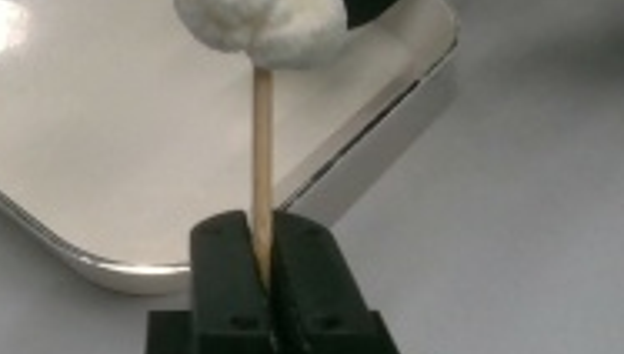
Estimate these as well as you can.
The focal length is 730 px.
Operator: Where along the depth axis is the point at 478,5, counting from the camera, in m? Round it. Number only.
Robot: 0.27
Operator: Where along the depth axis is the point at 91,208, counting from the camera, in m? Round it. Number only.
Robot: 0.17
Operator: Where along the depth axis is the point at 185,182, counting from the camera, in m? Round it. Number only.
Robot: 0.18
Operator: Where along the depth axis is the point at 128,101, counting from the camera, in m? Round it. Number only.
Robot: 0.20
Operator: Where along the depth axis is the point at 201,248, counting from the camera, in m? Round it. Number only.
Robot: 0.09
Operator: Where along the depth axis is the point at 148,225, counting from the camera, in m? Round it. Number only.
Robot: 0.17
